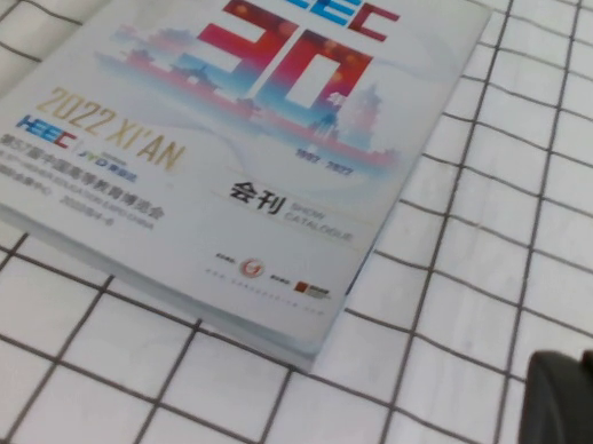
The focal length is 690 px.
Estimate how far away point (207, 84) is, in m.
0.416
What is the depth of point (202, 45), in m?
0.434
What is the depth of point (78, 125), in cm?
38.4
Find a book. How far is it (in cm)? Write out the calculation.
Position in the image: (216, 144)
Opposite edges: (78, 31), (399, 192)
Apparent span = sqrt((399 - 78)**2 + (192 - 31)**2) = 359 px
Real span ~ 21.7 cm
Depth = focal length * real span / apparent span = 690 * 21.7 / 359 = 41.7 cm
